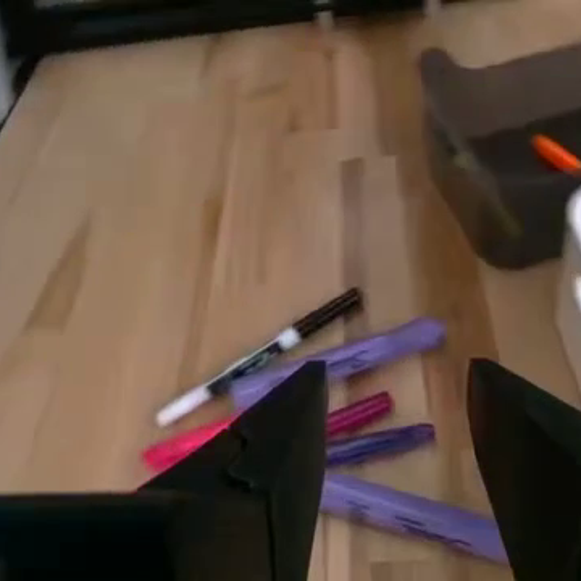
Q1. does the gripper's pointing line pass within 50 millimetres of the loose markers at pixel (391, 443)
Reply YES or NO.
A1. NO

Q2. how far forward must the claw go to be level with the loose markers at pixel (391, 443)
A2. about 12.7 centimetres

